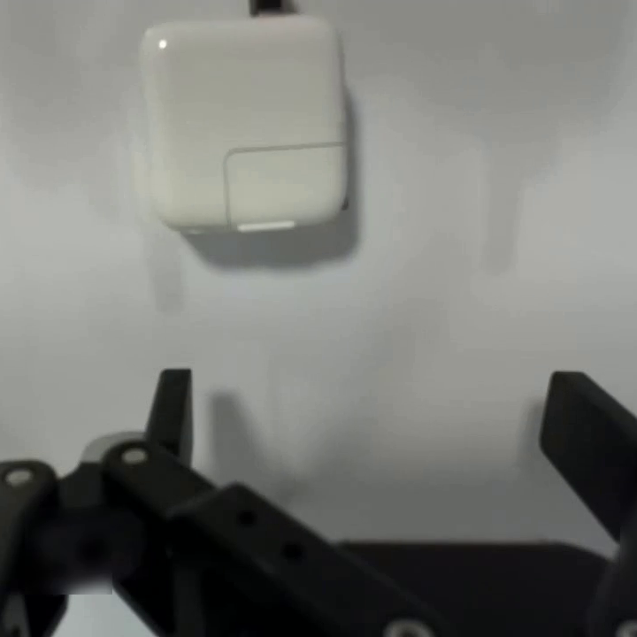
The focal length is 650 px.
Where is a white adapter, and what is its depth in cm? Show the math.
Position in the image: (241, 76)
Edge pixels: (148, 129), (346, 118)
Apparent size = sqrt((346 - 148)^2 + (129 - 118)^2) = 198 px
Physical size ≈ 4.5 cm
Distance from the camera = focal length * physical size / apparent size = 650 * 4.5 / 198 = 14.8 cm
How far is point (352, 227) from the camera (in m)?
0.183
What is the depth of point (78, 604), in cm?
20.2
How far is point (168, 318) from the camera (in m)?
0.185
